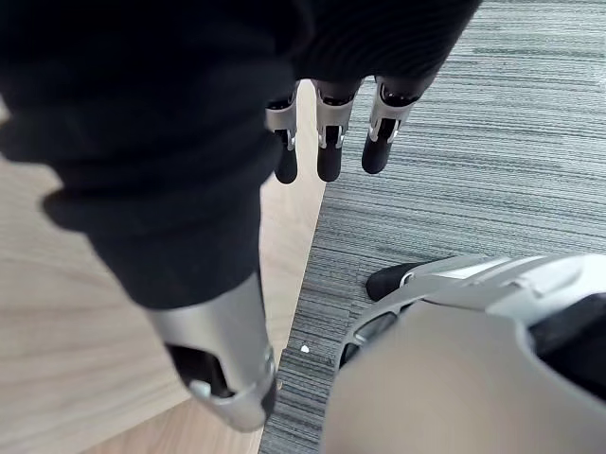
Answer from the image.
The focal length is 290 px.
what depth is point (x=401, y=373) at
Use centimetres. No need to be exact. ~10 cm
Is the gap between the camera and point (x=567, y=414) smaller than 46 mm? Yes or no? no
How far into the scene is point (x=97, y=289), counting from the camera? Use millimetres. ~154 mm
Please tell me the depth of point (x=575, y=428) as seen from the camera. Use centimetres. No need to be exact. ~7 cm
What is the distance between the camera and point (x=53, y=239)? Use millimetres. ~130 mm
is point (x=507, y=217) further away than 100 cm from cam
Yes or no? no
